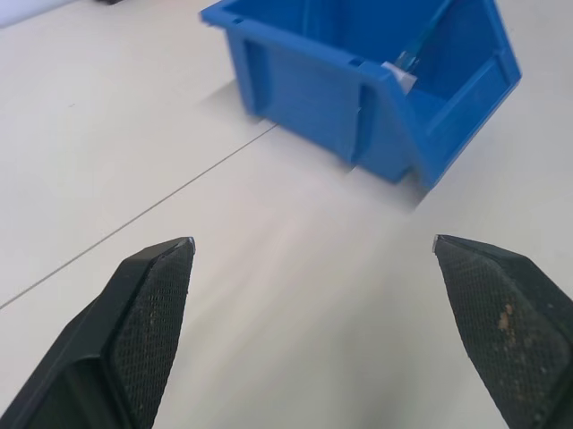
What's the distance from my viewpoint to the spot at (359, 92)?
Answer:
Roughly 0.186 m from the viewpoint.
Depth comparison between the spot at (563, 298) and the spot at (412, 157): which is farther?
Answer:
The more distant is the spot at (412, 157).
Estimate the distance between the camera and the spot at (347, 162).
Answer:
The camera is 0.232 m from the spot at (347, 162).
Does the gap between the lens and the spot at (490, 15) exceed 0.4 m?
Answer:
No
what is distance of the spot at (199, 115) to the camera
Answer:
Maybe 0.300 m.
